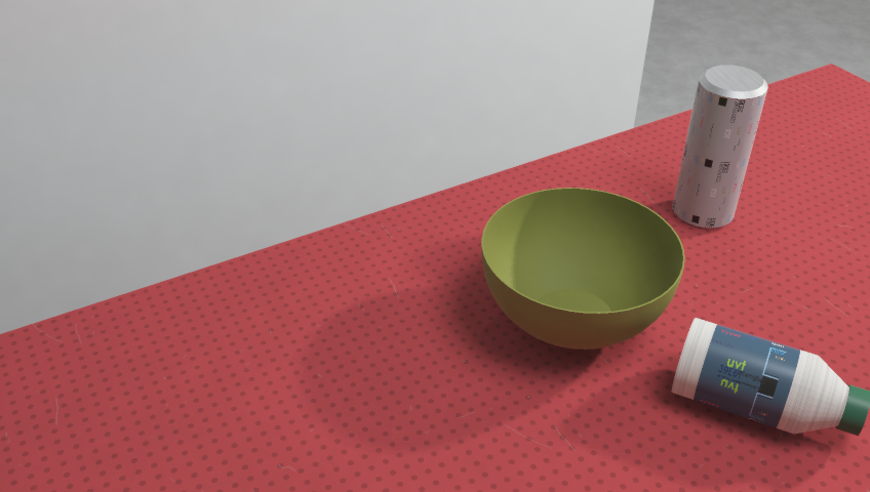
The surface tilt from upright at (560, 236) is 31°.
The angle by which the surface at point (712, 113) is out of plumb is 0°.
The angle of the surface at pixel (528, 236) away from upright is 26°.
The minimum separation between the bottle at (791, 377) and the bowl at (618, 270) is 2 cm.
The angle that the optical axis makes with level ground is 39°.
